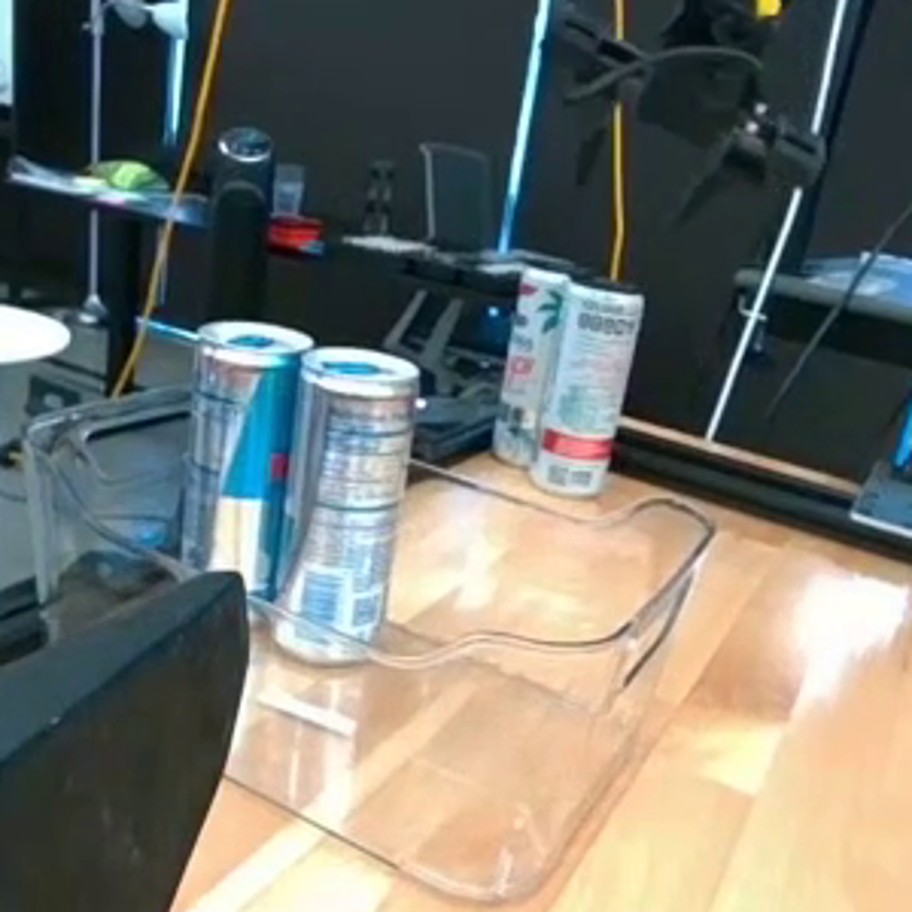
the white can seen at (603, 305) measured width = 56 millimetres.
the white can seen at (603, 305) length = 158 millimetres.
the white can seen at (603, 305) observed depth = 683 millimetres.
